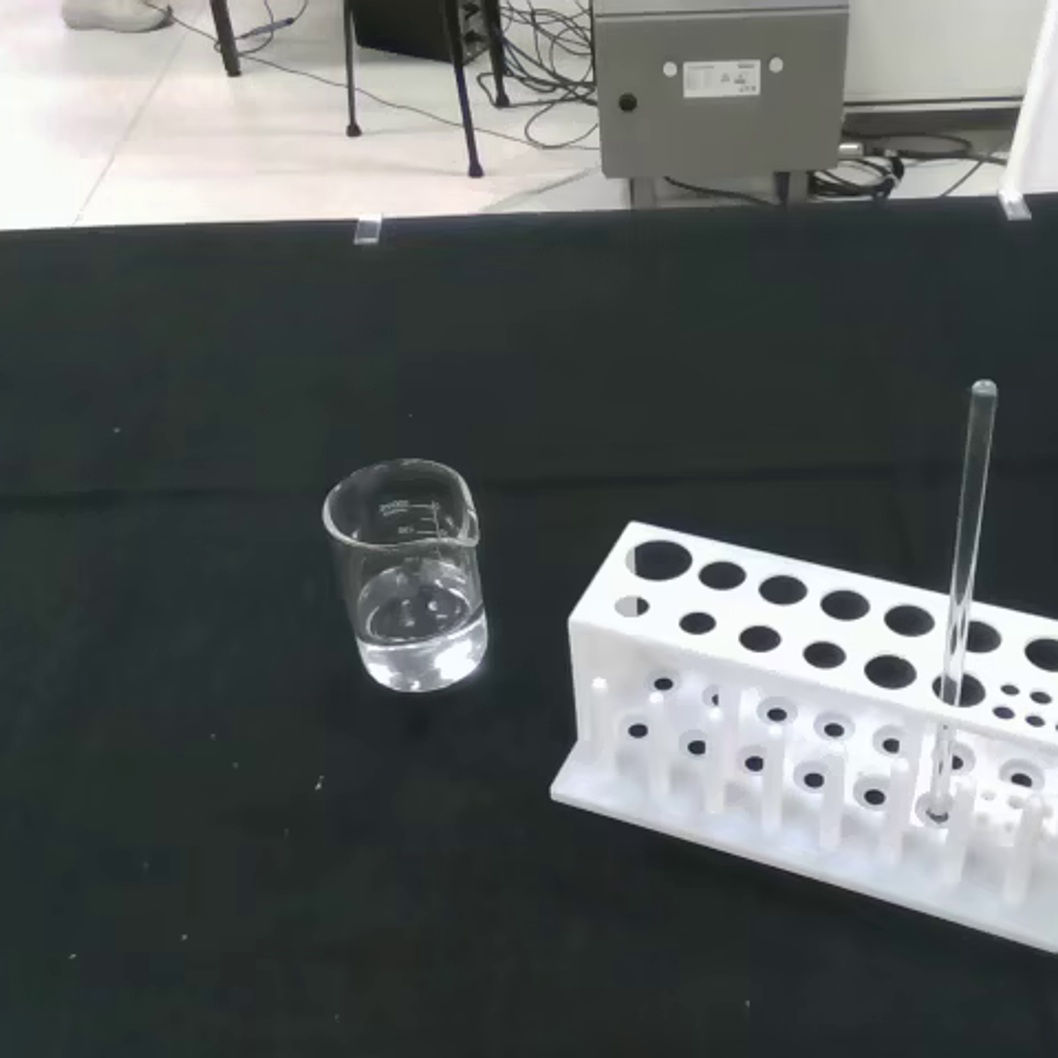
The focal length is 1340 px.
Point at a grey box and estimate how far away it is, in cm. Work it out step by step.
Position in the image: (682, 65)
Edges: (598, 89), (843, 89)
Size in the image = 843 - 598 = 245 px
Actual size ≈ 45.4 cm
Depth = focal length · actual size / size in the image = 1340 · 45.4 / 245 = 248.3 cm
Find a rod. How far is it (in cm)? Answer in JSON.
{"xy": [984, 391], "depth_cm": 42.9}
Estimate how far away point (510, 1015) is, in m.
0.54
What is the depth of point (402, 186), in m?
2.72
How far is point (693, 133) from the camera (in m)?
2.52
